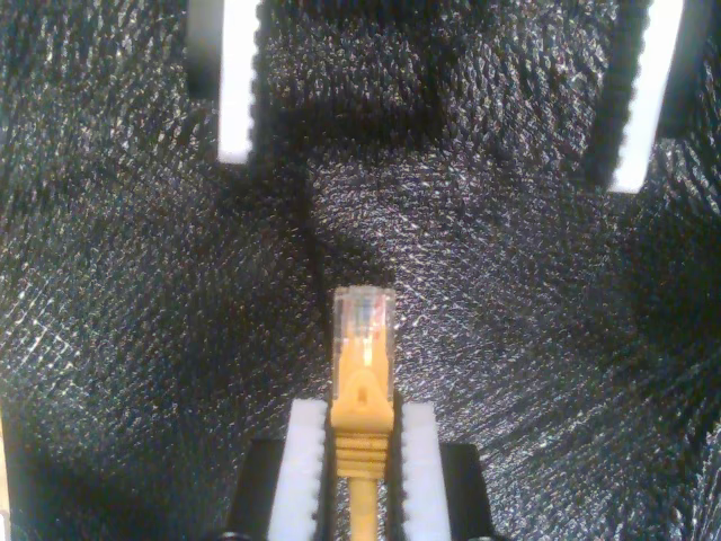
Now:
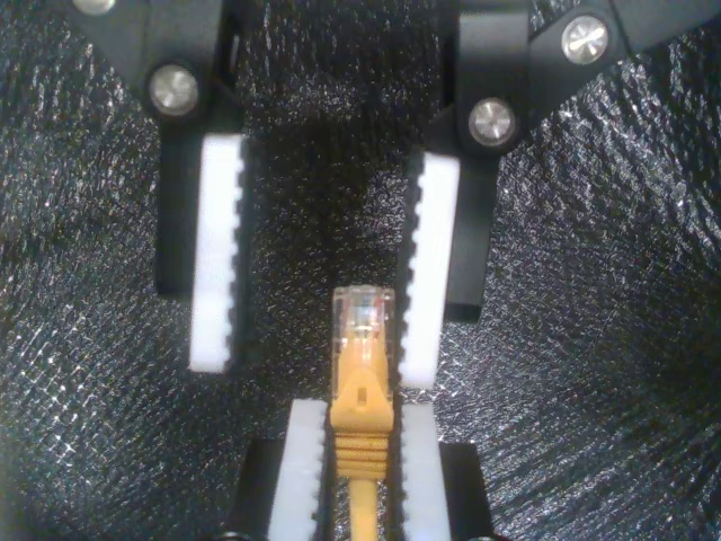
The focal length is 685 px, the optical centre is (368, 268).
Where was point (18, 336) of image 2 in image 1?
[29, 283]
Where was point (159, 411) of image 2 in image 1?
[171, 355]
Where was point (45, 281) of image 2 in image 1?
[55, 229]
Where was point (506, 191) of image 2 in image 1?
[505, 141]
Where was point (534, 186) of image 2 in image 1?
[531, 137]
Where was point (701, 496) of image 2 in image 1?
[687, 429]
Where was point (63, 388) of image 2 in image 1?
[75, 334]
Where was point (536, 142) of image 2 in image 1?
[534, 94]
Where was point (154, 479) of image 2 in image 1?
[168, 420]
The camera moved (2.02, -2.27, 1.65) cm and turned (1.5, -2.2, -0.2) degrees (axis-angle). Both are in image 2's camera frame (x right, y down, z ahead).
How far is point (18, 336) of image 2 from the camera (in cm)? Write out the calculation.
In image 1: (29, 283)
Lens distortion: small
Corrected for the turn = (29, 283) rotated by (-1.5, 2.2, 0.2) degrees = (61, 299)
Disparity in x = 61 - 18 = 43 px
Pixels from centre = 61 - 368 = -307 px
Depth = (focal length * move right - pixels from centre * move ahead) / disparity = (685 * 2.02 - (-307) * 1.65) / 43 = (1383.7 - (-506.55)) / 43 = 1890.25 / 43 = 44.0 cm
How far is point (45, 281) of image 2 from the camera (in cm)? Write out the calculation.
In image 1: (55, 229)
Lens distortion: small
Corrected for the turn = (55, 229) rotated by (-1.5, 2.2, 0.2) degrees = (87, 246)
Disparity in x = 87 - 45 = 42 px
Pixels from centre = 87 - 368 = -281 px
Depth = (focal length * move right - pixels from centre * move ahead) / disparity = (685 * 2.02 - (-281) * 1.65) / 42 = (1383.7 - (-463.65)) / 42 = 1847.35 / 42 = 44.0 cm
